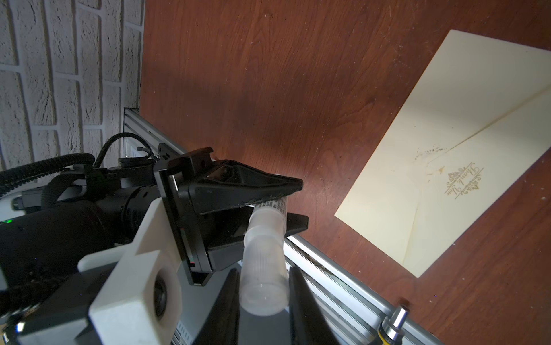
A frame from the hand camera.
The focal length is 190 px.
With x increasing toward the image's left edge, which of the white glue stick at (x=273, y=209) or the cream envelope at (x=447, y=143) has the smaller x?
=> the cream envelope
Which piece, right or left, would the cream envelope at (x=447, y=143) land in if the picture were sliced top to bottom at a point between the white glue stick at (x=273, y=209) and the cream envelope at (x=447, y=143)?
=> right
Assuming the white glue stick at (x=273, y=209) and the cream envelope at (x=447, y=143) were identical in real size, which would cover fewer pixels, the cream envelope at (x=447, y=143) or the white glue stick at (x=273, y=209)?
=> the cream envelope
